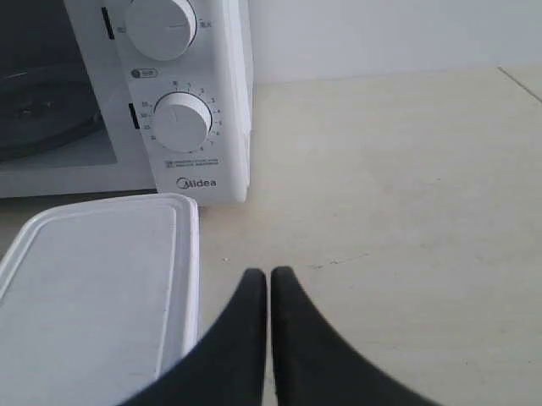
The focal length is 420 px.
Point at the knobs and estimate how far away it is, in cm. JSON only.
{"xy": [182, 121], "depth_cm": 32.5}
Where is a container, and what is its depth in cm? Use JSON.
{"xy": [94, 288], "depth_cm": 27.2}
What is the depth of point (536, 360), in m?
0.28
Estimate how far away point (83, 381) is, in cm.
22.3
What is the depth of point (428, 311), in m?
0.31
